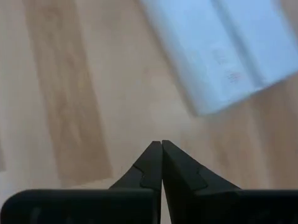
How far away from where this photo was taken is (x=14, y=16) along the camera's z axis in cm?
17.7

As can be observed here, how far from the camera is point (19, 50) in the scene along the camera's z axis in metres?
0.175

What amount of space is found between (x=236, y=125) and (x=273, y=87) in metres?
0.048

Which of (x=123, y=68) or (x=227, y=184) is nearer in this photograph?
(x=227, y=184)

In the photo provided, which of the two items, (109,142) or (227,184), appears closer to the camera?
(227,184)

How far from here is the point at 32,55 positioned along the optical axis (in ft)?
0.574

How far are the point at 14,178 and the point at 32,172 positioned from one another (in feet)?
0.054

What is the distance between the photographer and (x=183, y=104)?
0.179 metres

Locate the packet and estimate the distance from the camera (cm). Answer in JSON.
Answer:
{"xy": [224, 53], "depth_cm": 15.0}

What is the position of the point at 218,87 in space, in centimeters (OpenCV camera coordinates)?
(5.0, -1.8, 14.8)

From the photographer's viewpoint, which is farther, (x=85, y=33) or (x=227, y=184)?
(x=85, y=33)

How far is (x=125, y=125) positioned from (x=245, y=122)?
0.106 metres

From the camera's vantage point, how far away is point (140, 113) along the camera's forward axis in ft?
0.579

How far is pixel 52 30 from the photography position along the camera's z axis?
0.178m

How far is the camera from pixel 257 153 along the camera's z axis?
0.180 meters

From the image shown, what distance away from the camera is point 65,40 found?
0.178m

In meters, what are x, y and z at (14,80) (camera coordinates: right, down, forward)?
(-0.118, -0.028, 0.173)

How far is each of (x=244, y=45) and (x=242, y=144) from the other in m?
0.084
